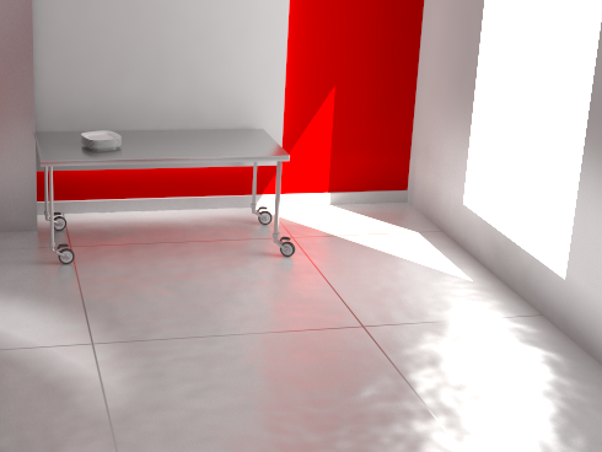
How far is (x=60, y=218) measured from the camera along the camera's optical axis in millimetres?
7311

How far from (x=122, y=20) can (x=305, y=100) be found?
60.1 inches

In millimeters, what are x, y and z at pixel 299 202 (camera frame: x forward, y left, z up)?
(8154, 15, 180)

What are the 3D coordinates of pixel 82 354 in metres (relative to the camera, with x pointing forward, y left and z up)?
(5.58, 1.12, -0.66)

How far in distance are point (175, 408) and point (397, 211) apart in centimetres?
346

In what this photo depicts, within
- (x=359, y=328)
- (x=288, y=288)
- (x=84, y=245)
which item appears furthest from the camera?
(x=84, y=245)

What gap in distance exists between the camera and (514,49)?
23.4ft

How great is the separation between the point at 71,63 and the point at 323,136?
6.47 ft

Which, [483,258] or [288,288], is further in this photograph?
[483,258]

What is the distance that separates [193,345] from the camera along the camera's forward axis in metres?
5.75

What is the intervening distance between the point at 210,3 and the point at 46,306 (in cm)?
237

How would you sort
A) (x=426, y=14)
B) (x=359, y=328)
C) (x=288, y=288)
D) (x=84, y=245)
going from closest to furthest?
(x=359, y=328) < (x=288, y=288) < (x=84, y=245) < (x=426, y=14)

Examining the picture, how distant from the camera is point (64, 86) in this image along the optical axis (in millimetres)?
7123

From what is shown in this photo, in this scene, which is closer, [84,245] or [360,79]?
[84,245]

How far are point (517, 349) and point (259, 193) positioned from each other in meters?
2.74

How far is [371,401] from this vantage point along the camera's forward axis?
5.28 m

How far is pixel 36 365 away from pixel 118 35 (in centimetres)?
257

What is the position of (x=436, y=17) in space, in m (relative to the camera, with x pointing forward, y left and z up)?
(7.72, -0.96, 1.48)

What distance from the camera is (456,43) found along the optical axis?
742 centimetres

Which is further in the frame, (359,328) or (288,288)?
(288,288)

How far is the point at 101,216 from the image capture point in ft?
25.2

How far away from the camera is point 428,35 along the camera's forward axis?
310 inches

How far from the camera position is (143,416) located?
5005mm
